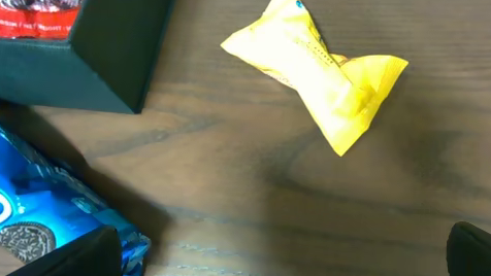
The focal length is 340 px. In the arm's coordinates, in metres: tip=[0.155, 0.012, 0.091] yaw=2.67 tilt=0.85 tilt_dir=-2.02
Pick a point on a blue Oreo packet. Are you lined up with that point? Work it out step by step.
Blue Oreo packet: pixel (21, 200)
Where the gripper would land if lowered straight down: (283, 263)
Gap right in the picture ≈ -0.131 m
Gap up in the picture ≈ 0.026 m
Picture right, in the arm's axes = (cos(yaw), sin(yaw)) = (cos(2.67), sin(2.67)) = (-0.891, 0.454)
Picture up, in the arm's axes = (-sin(yaw), cos(yaw)) = (-0.454, -0.891)
Move = gap right × picture right + gap up × picture up = -0.131 × (-0.891, 0.454) + 0.026 × (-0.454, -0.891) = (0.105, -0.083) m
Goal = tip + move = (0.155, 0.012) + (0.105, -0.083) = (0.260, -0.071) m
Length of the move = √(0.105² + (-0.083)²) = 0.134 m
Lined up (within 0.02 m)? 0.134 ≥ 0.02, so no
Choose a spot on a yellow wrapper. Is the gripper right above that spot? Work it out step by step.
Yellow wrapper: pixel (341, 85)
Where the gripper would land if lowered straight down: (283, 263)
Gap right in the picture ≈ 0.032 m
Gap up in the picture ≈ 0.091 m
Picture right, in the arm's axes = (cos(yaw), sin(yaw)) = (cos(2.67), sin(2.67)) = (-0.891, 0.454)
Picture up, in the arm's axes = (-sin(yaw), cos(yaw)) = (-0.454, -0.891)
Move = gap right × picture right + gap up × picture up = 0.032 × (-0.891, 0.454) + 0.091 × (-0.454, -0.891) = (-0.070, -0.067) m
Goal = tip + move = (0.155, 0.012) + (-0.070, -0.067) = (0.085, -0.055) m
Length of the move = √((-0.070)² + (-0.067)²) = 0.097 m
Lined up (within 0.02 m)? 0.097 ≥ 0.02, so no
